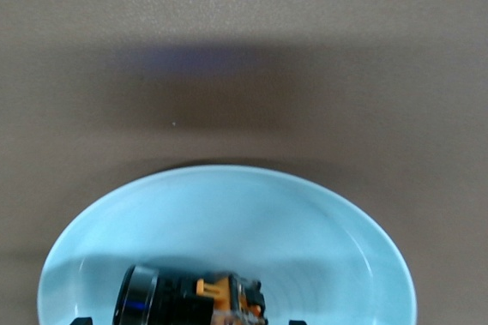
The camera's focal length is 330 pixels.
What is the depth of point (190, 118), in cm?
14.0
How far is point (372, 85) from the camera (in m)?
0.131
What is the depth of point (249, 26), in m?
0.124
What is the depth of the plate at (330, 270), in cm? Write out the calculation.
Real size ≈ 17.7 cm
Opposite edges: (39, 288), (412, 288)
Size in the image = 412 - 39 = 373 px
Distance from the camera = focal length · real size / size in the image = 330 · 17.7 / 373 = 15.7 cm
